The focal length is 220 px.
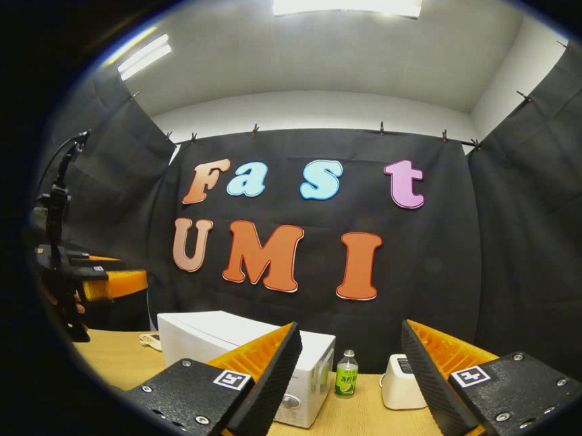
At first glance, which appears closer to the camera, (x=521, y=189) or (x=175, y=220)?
(x=521, y=189)

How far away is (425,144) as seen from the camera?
2.924ft

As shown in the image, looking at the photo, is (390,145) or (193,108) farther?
(193,108)

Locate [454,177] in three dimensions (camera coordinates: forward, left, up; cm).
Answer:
(78.2, -76.4, 24.0)

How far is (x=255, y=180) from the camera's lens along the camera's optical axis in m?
1.02

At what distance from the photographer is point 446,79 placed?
1187mm

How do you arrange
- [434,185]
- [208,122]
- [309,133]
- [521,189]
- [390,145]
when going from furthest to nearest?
[208,122]
[309,133]
[390,145]
[434,185]
[521,189]

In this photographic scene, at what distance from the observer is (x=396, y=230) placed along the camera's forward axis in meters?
0.77

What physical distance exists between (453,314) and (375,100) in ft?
7.19

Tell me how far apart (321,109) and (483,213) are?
1757mm

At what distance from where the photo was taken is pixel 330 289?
756 mm

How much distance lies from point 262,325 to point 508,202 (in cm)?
107.3

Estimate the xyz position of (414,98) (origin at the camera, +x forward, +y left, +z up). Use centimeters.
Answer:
(165.1, -118.4, 149.7)

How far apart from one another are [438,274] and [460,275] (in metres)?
0.10

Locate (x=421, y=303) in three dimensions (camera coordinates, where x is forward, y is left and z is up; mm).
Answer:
(632, -472, -373)

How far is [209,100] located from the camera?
2.14m

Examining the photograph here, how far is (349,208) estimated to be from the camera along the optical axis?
0.85m

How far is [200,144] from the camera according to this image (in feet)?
4.17

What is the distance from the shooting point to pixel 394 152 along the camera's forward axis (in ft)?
3.00

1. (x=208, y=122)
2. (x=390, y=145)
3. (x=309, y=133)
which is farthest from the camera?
(x=208, y=122)

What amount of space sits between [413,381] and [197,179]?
52.23 inches

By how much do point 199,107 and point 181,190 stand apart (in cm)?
170.0
